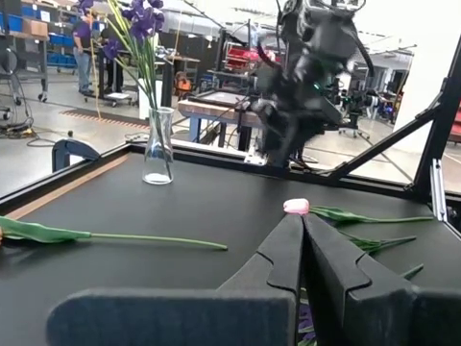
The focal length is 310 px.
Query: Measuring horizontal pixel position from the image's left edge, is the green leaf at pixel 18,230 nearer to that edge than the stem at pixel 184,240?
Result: yes
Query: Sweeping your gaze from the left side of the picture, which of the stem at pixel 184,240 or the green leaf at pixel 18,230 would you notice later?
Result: the stem
